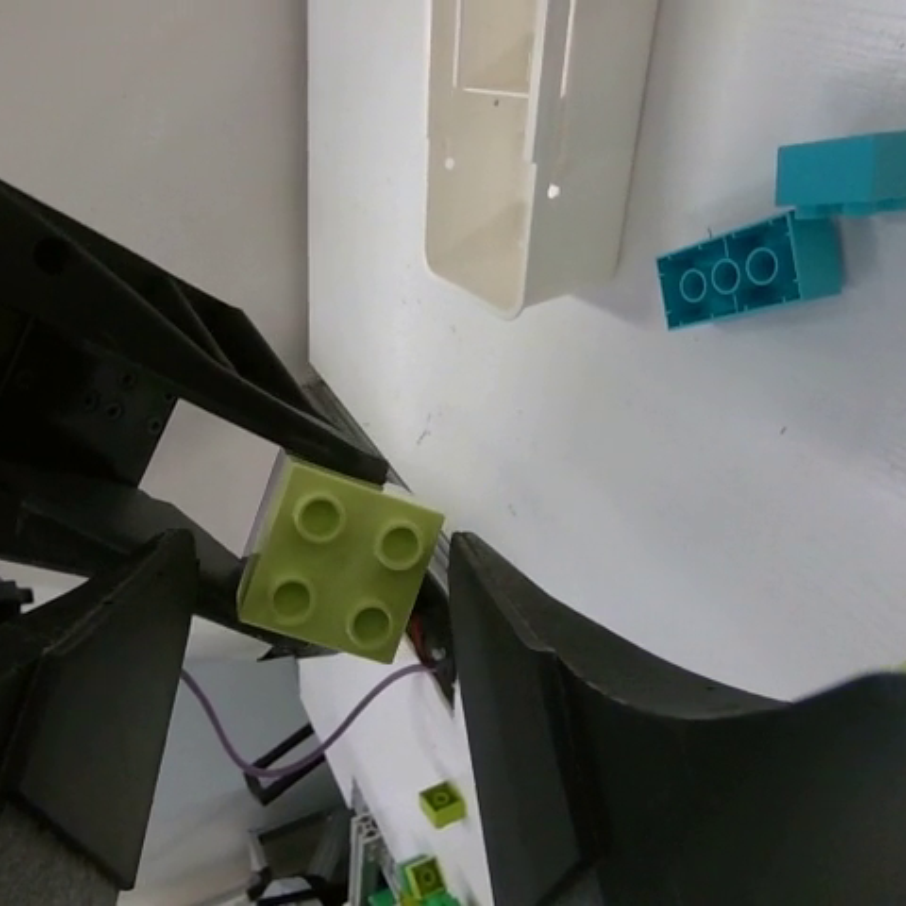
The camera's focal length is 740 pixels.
Determine whether the teal plastic brick @ (782, 259) lies to the left or right of the gripper fingers in image coordinates. Format: JSON

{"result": "right"}

In which horizontal direction in the image should the gripper be moved to line up with the wide white plastic tray @ (535, 80)? Format: JSON

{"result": "right"}

To bring the teal plastic brick @ (782, 259) over to the wide white plastic tray @ (535, 80), does the robot need to move it down or up in the image? Format: JSON

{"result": "up"}

